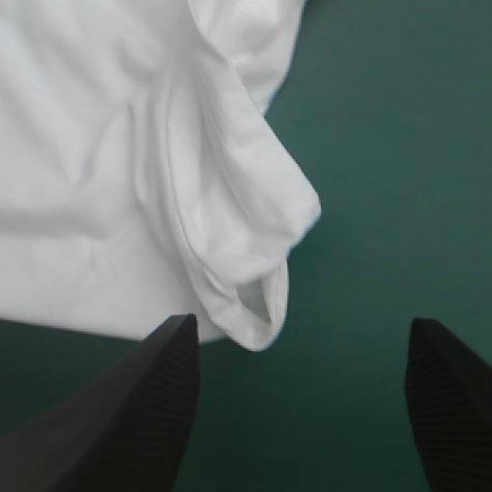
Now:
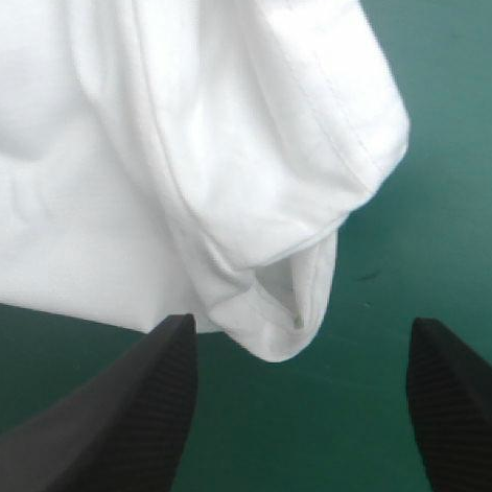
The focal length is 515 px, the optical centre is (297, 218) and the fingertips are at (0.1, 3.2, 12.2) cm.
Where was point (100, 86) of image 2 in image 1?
[147, 197]
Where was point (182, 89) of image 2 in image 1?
[191, 193]
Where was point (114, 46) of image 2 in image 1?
[155, 176]
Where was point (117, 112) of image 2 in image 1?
[155, 210]
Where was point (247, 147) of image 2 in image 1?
[228, 221]
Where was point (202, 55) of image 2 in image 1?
[201, 177]
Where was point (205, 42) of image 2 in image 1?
[202, 171]
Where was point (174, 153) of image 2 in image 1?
[187, 226]
